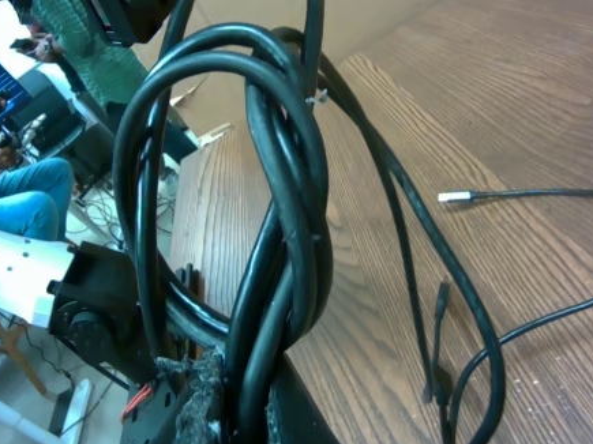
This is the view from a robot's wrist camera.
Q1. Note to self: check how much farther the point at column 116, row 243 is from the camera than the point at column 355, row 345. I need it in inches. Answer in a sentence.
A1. The additional distance from the camera to the point at column 116, row 243, beyond the point at column 355, row 345, is 93.9 inches.

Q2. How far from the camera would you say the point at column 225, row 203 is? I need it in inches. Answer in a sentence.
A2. The depth of the point at column 225, row 203 is 27.4 inches.

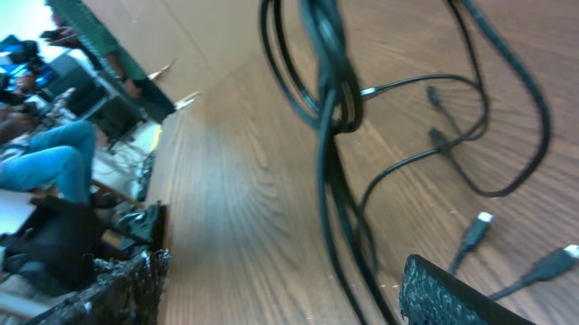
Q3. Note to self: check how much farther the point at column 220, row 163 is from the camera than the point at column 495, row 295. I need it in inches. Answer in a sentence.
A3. The additional distance from the camera to the point at column 220, row 163, beyond the point at column 495, row 295, is 12.3 inches.

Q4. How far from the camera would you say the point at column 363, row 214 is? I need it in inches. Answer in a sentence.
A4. The depth of the point at column 363, row 214 is 12.5 inches.

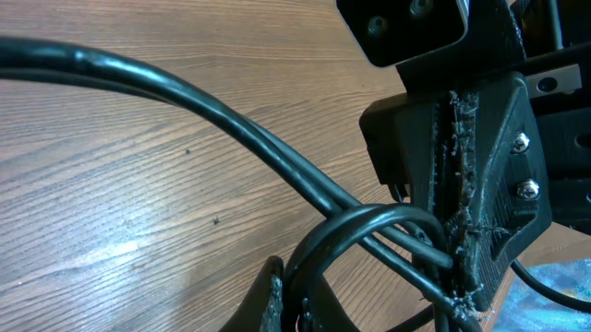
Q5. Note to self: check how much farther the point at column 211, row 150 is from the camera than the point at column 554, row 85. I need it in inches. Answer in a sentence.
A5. The additional distance from the camera to the point at column 211, row 150, beyond the point at column 554, row 85, is 10.9 inches.

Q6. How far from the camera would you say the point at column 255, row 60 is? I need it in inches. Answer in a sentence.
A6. The depth of the point at column 255, row 60 is 20.2 inches.

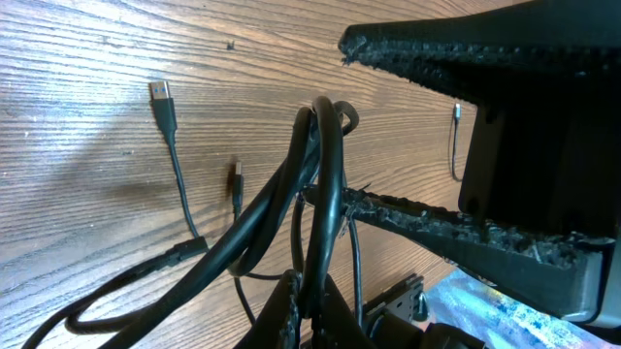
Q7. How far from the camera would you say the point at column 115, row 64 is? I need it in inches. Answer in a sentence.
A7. The depth of the point at column 115, row 64 is 8.9 inches.

